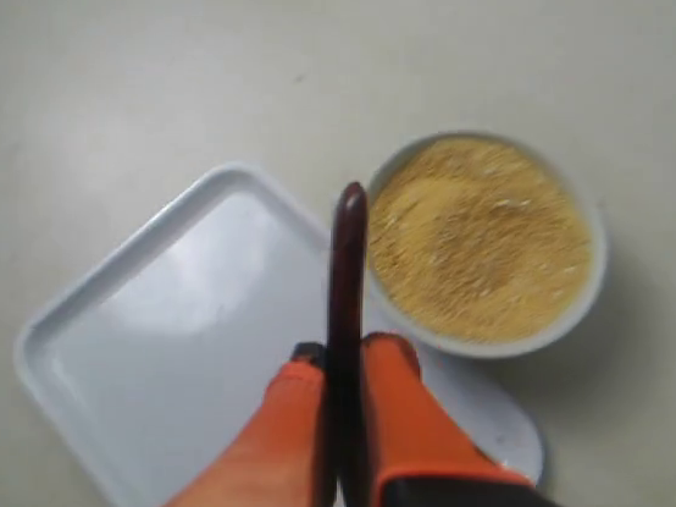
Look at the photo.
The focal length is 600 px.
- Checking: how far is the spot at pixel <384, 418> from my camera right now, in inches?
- Depth: 3.4 inches.
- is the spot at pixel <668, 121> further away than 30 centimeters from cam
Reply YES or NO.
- YES.
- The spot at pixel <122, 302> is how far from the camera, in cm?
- It's about 37.2 centimeters away.
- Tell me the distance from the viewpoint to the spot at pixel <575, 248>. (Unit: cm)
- Maybe 30.6 centimeters.
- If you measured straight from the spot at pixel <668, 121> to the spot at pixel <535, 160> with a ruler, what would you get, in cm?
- Looks like 11.7 centimeters.
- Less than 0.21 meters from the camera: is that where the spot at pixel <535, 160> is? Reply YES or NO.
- NO.
